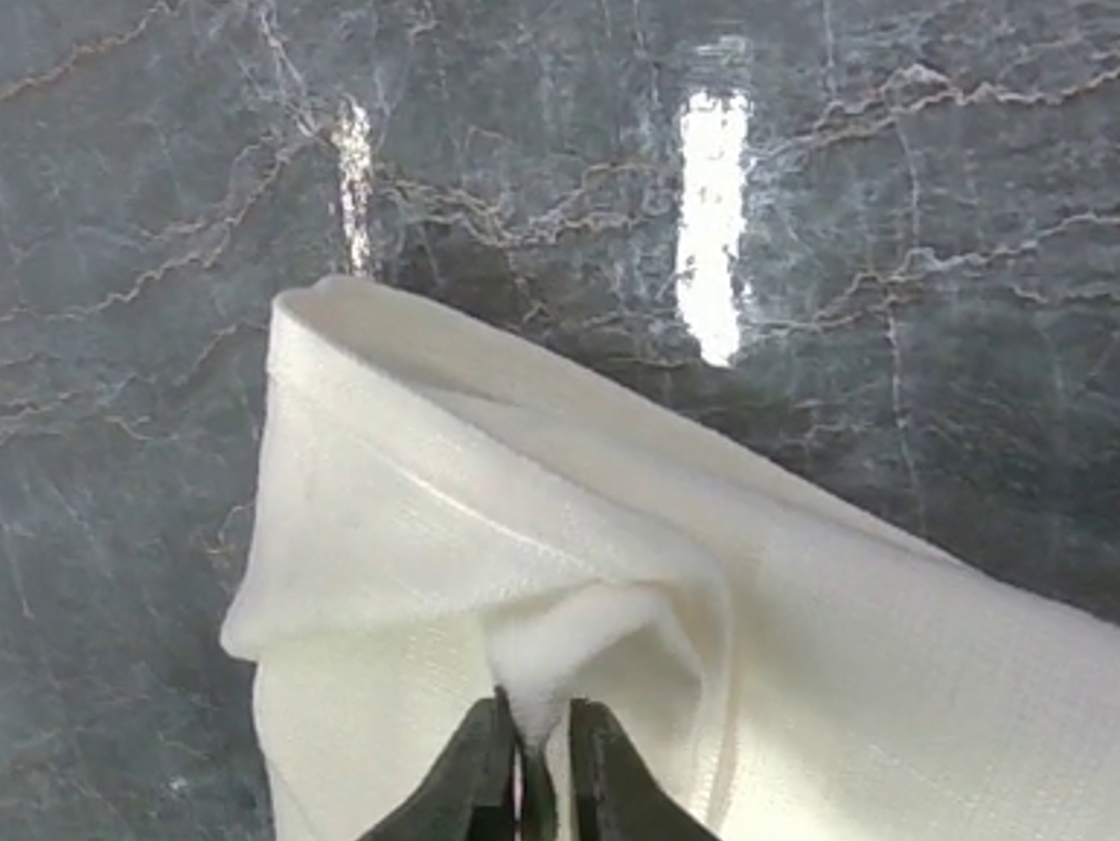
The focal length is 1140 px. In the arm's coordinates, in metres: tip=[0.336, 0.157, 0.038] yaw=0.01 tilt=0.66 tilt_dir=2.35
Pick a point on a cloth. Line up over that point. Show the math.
Cloth: pixel (920, 740)
Going straight down, the gripper lands at: (541, 728)
Offset right in the picture ≈ 0.045 m
Offset up in the picture ≈ 0.002 m
Picture right, in the arm's axes = (cos(yaw), sin(yaw)) = (cos(0.01), sin(0.01)) = (1.000, 0.010)
Picture up, in the arm's axes = (-sin(yaw), cos(yaw)) = (-0.010, 1.000)
Move = offset right · picture right + offset up · picture up = 0.045 · (1.000, 0.010) + 0.002 · (-0.010, 1.000) = (0.045, 0.002) m
Goal = tip + move = (0.336, 0.157) + (0.045, 0.002) = (0.381, 0.159) m
Distance to move = √(0.045² + 0.002²) = 0.045 m
Lined up before moving (within 0.02 m)? 0.045 ≥ 0.02, so no
